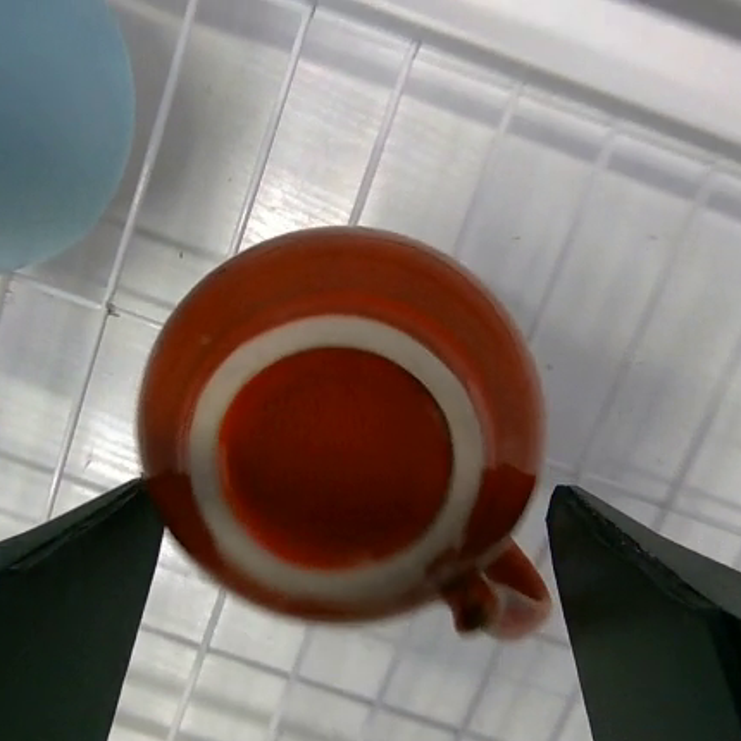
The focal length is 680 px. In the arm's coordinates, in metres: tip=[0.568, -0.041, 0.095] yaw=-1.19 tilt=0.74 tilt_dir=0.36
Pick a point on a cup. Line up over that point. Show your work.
Cup: pixel (343, 424)
Going straight down, the gripper lands at: (354, 496)
Error right in the image ≈ -0.002 m
Error up in the image ≈ 0.020 m
Image right, in the arm's axes = (cos(yaw), sin(yaw)) = (cos(-1.19), sin(-1.19)) = (0.372, -0.928)
Image up, in the arm's axes = (-sin(yaw), cos(yaw)) = (0.928, 0.372)
Move = error right × image right + error up × image up = -0.002 × (0.372, -0.928) + 0.020 × (0.928, 0.372) = (0.018, 0.009) m
Goal = tip + move = (0.568, -0.041) + (0.018, 0.009) = (0.586, -0.032) m
Distance to move = √(0.018² + 0.009²) = 0.02012 m
Lined up already (within 0.02 m)? 0.02012 ≥ 0.02, so no
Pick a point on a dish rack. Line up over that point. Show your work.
Dish rack: pixel (719, 292)
Going straight down, the gripper lands at: (354, 496)
Error right in the image ≈ 0.113 m
Error up in the image ≈ 0.048 m
Image right, in the arm's axes = (cos(yaw), sin(yaw)) = (cos(-1.19), sin(-1.19)) = (0.372, -0.928)
Image up, in the arm's axes = (-sin(yaw), cos(yaw)) = (0.928, 0.372)
Move = error right × image right + error up × image up = 0.113 × (0.372, -0.928) + 0.048 × (0.928, 0.372) = (0.087, -0.087) m
Goal = tip + move = (0.568, -0.041) + (0.087, -0.087) = (0.655, -0.128) m
Distance to move = √(0.087² + (-0.087)²) = 0.123 m
Lined up already (within 0.02 m)? 0.123 ≥ 0.02, so no
